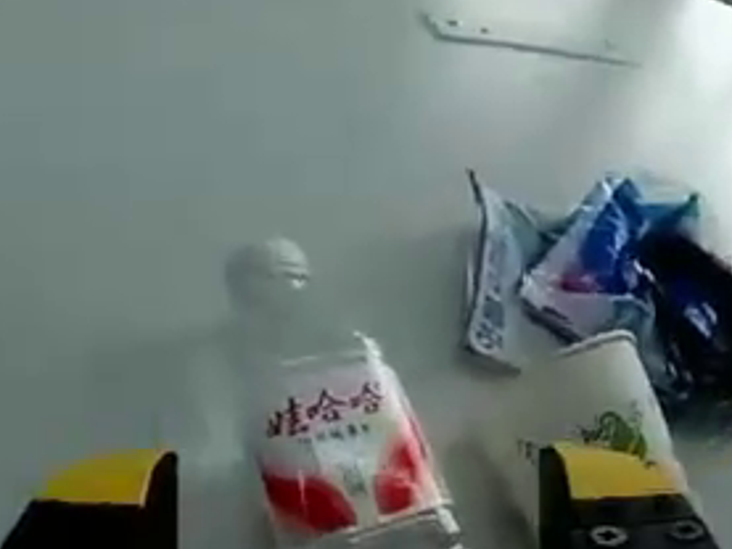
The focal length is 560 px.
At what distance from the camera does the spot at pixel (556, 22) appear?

59.6 cm.

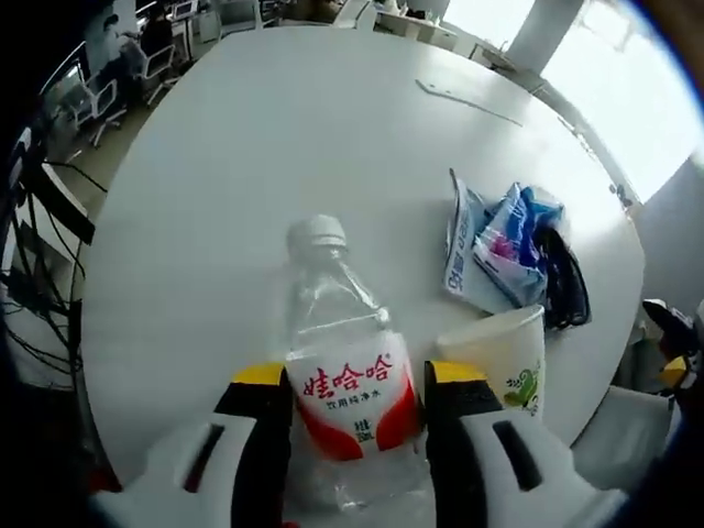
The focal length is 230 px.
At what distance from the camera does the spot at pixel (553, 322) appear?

14.1 cm.

